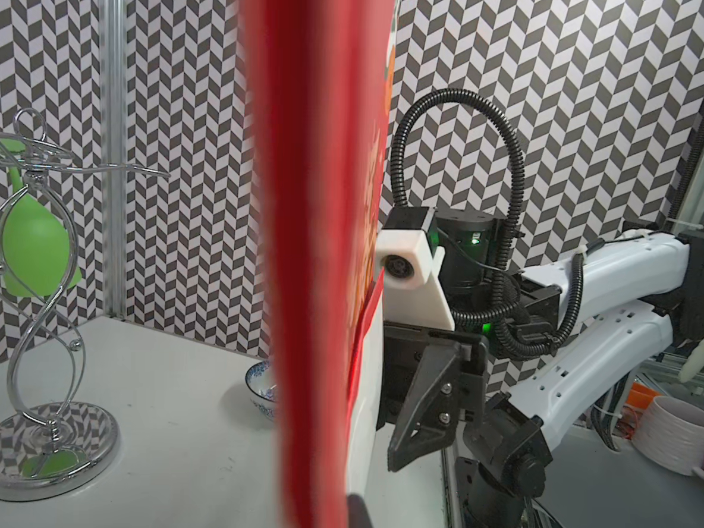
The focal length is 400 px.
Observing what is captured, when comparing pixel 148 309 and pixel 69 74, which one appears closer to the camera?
pixel 69 74

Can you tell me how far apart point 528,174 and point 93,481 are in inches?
29.76

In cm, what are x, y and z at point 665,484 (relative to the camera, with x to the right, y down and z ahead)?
(48.2, 32.2, 65.0)

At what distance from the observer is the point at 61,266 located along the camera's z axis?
1.533 feet

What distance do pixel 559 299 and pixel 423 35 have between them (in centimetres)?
48.8

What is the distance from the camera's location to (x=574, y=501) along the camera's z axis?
57.4 cm

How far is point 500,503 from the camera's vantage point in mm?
469

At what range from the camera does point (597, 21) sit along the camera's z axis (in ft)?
2.13

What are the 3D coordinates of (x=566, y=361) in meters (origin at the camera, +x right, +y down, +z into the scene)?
(0.244, 0.106, 0.481)

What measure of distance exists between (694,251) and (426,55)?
0.45 meters

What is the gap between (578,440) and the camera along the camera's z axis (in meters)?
0.72

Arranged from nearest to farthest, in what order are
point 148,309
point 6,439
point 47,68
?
point 6,439, point 47,68, point 148,309

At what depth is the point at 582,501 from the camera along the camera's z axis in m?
0.58

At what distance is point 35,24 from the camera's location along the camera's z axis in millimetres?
582

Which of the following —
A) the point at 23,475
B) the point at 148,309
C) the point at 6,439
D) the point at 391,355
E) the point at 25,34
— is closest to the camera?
the point at 391,355

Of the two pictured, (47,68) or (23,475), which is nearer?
(23,475)

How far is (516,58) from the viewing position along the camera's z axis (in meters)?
0.67

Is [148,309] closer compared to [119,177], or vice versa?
[119,177]

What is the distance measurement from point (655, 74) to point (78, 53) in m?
0.93

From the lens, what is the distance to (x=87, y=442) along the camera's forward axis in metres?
0.46

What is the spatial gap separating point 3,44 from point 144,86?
23.1 cm

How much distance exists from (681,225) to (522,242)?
0.22 metres

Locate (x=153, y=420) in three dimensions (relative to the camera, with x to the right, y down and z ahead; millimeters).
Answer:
(-284, 211, 541)
